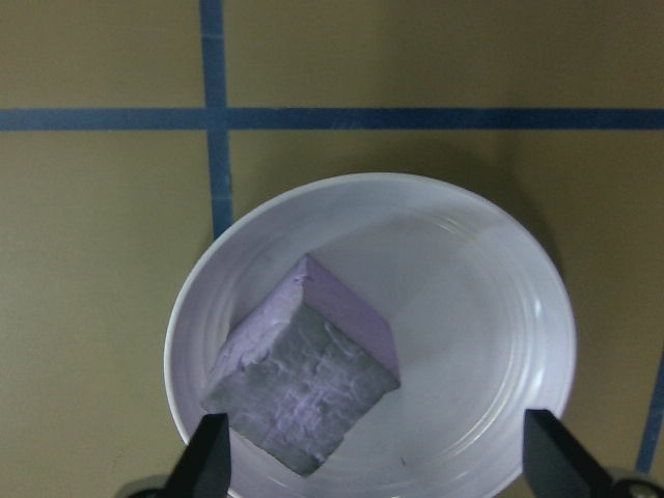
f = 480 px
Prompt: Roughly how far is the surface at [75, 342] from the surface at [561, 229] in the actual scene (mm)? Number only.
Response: 270

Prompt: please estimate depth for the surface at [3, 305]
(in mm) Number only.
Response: 255

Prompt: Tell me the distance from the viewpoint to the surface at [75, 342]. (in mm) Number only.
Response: 263

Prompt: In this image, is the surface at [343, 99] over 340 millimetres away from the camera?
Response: Nope.

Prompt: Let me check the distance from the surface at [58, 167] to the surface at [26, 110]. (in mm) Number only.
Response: 29

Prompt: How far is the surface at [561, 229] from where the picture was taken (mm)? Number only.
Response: 252

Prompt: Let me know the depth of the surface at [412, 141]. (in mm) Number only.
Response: 237

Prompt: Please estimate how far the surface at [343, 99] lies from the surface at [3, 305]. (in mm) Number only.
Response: 210

